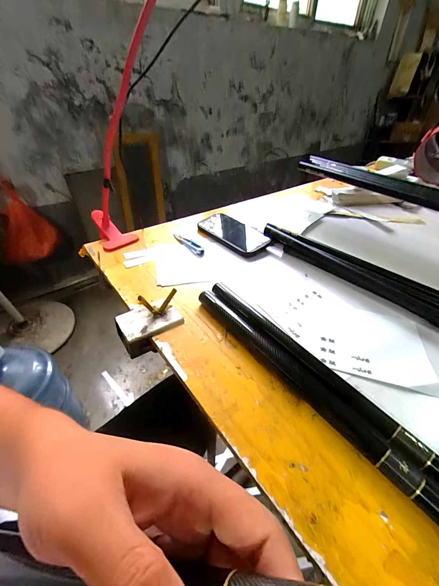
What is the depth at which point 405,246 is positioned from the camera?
58.4 cm

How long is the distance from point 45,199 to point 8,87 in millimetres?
417

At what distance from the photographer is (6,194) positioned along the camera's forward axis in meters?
1.104

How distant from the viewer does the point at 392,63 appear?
185.9 centimetres

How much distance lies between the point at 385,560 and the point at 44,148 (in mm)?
1584

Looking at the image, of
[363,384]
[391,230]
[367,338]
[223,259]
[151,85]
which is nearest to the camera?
[363,384]

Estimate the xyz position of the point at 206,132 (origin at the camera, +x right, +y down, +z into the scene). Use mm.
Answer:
(-72, -905, 1480)

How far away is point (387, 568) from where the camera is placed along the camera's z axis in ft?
0.651

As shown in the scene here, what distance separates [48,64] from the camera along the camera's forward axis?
103.8 cm

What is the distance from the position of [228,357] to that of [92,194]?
1305 mm

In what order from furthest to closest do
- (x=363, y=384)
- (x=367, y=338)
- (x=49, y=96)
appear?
(x=49, y=96)
(x=367, y=338)
(x=363, y=384)

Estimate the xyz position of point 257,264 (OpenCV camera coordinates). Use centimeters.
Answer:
(7.3, -5.4, 50.5)

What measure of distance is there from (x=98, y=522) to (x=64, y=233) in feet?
4.836

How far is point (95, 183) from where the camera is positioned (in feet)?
4.232

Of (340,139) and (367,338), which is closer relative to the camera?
(367,338)

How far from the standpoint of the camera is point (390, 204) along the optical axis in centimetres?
73.3

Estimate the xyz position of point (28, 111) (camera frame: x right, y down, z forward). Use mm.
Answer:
(-785, -744, 1080)

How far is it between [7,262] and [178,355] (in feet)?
4.513

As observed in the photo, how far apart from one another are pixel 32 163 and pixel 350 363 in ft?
4.789

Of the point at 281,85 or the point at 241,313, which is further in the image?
the point at 281,85

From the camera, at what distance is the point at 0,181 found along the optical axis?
106.8cm

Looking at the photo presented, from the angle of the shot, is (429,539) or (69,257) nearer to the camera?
(429,539)

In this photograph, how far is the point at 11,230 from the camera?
3.952 ft
